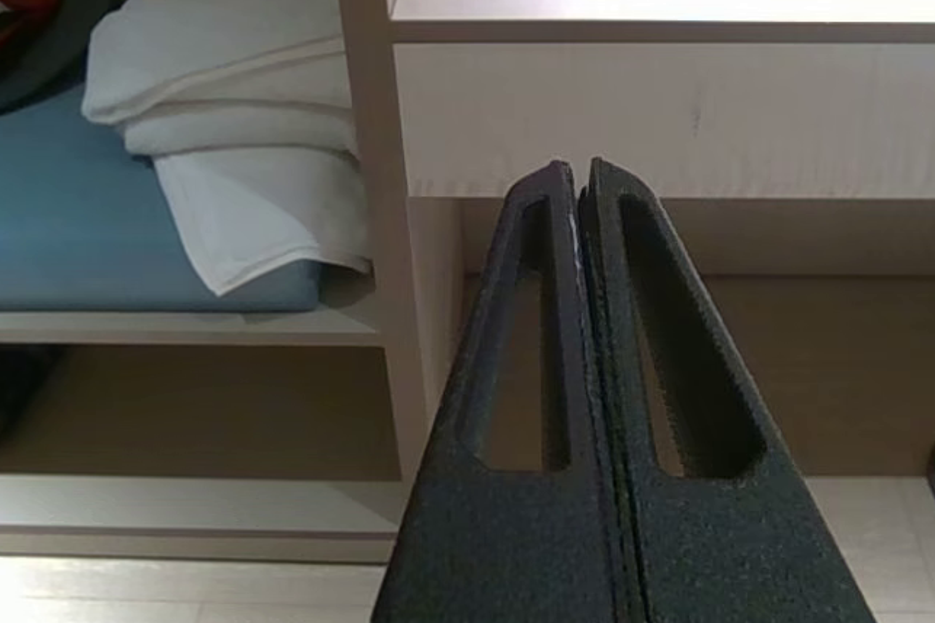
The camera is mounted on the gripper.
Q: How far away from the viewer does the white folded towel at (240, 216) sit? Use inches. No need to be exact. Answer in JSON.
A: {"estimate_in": 35}
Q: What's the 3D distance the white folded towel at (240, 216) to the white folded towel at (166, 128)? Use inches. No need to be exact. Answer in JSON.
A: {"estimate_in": 5}
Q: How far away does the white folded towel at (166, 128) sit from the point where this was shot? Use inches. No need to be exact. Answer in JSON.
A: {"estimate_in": 36}
